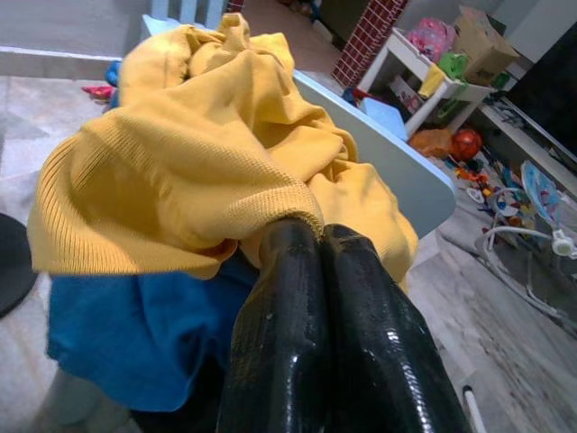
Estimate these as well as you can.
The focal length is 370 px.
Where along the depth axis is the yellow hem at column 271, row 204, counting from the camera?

9.7 cm from the camera.

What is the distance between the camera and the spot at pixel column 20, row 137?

Roughly 97.4 cm.

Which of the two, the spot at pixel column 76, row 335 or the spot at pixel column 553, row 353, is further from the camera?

The spot at pixel column 553, row 353, it's more distant.

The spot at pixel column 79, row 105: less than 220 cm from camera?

yes

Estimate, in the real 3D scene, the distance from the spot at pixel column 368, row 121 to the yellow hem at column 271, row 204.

I get 40.4 cm.

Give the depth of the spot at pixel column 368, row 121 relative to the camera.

Depth: 46.9 cm.

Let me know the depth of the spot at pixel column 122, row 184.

12.1 cm or so.

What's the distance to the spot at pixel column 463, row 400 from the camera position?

Depth: 102.1 cm.

